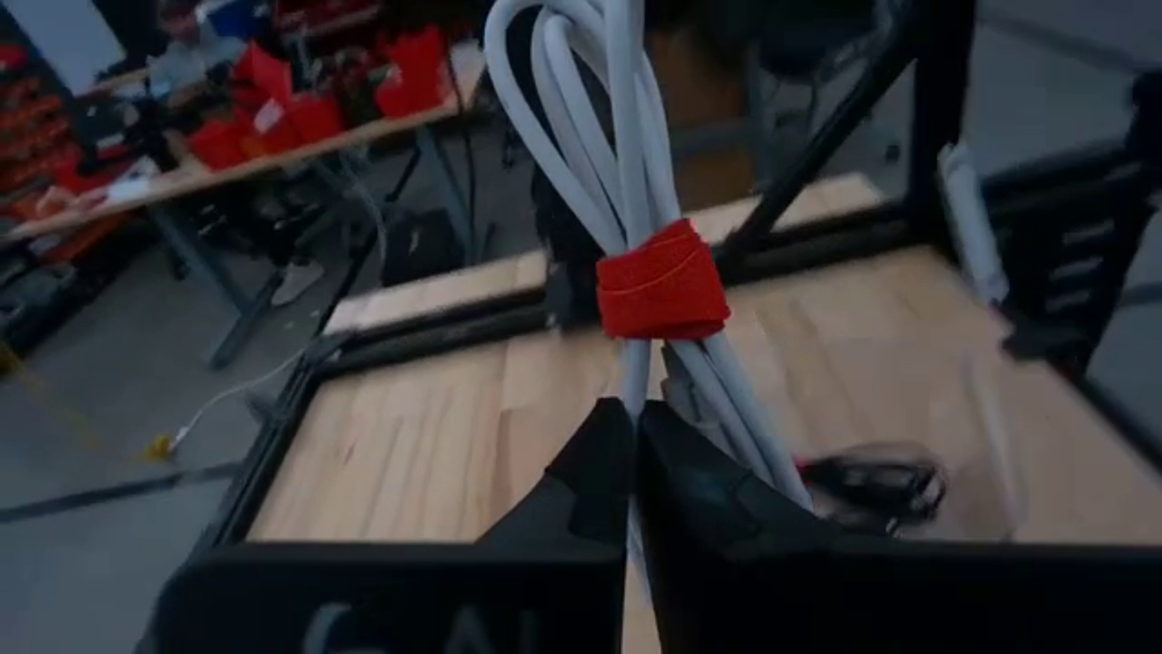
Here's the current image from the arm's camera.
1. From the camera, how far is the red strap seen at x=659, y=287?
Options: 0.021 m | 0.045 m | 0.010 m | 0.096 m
0.096 m
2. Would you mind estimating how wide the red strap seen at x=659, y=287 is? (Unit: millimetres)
21 mm
